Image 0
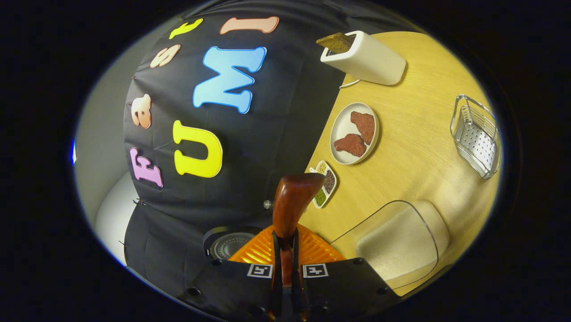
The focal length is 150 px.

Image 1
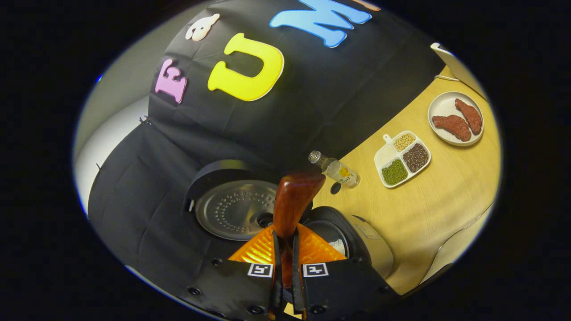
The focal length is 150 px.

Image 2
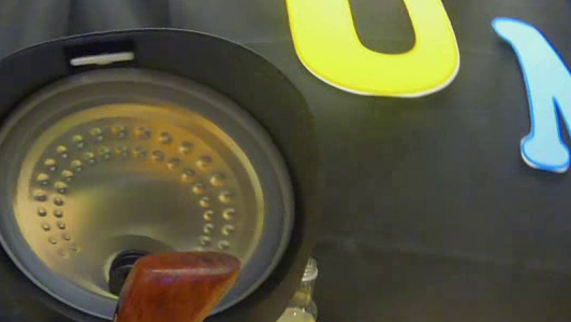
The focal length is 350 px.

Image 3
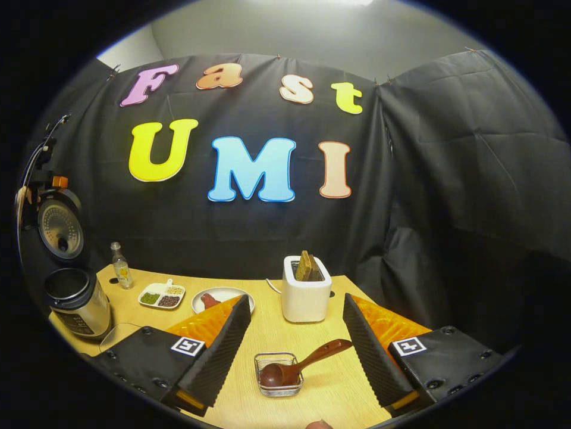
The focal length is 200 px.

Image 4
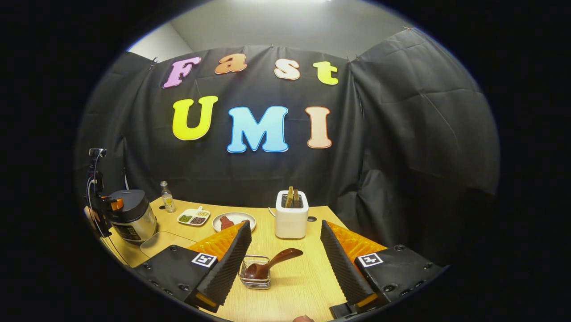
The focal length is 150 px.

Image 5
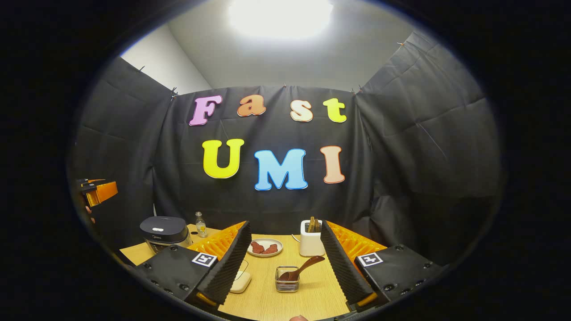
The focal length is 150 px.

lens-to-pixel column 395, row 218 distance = 691 millimeters
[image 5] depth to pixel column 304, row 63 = 1834 millimeters
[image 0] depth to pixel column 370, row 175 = 329 millimeters
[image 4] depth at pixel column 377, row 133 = 779 millimeters
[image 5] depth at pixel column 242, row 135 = 1017 millimeters
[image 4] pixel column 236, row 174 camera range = 803 millimeters
